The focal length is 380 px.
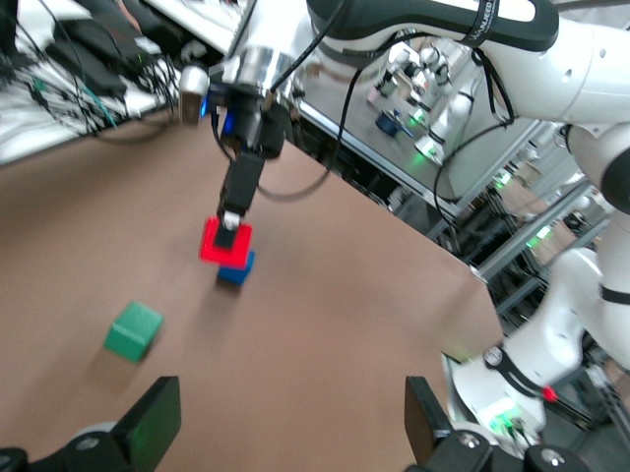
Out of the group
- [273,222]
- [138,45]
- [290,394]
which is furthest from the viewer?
[138,45]

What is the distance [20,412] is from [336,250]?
738 mm

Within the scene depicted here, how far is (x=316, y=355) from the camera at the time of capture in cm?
70.8

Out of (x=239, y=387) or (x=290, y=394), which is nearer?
(x=239, y=387)

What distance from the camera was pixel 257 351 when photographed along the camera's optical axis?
0.640 m

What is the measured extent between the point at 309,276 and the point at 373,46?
1.802 feet

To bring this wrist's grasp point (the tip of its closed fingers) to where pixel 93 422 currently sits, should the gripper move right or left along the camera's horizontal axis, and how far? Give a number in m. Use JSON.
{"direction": "left", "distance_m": 0.250}

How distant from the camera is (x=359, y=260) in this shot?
105.8 centimetres

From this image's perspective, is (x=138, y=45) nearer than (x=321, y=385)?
No

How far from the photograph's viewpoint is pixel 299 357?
682mm

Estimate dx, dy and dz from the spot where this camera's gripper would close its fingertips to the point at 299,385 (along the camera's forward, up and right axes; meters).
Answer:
(0.472, -0.181, -0.021)

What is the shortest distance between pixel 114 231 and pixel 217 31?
5.967 feet

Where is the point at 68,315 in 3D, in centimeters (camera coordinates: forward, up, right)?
(51.0, -10.1, -33.7)

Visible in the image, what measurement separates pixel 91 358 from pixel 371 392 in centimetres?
47.4

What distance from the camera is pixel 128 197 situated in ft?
2.425

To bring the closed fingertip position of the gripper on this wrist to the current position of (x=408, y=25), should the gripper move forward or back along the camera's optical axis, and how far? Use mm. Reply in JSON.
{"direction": "forward", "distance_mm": 230}

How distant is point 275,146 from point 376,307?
550 mm

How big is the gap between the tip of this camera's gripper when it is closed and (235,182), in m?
0.355

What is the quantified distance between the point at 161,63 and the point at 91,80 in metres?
0.372

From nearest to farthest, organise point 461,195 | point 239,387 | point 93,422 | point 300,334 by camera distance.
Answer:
point 93,422, point 239,387, point 300,334, point 461,195

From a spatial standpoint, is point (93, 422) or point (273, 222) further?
point (273, 222)

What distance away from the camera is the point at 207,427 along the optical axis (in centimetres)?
50.4

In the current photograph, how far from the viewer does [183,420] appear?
49.4 cm

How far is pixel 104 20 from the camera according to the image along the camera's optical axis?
1.140 metres

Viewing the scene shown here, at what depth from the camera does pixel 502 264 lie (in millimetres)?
1468

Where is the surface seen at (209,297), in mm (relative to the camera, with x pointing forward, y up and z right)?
(669, -100, -191)

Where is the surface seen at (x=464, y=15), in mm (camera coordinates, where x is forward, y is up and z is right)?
(382, 228, 147)
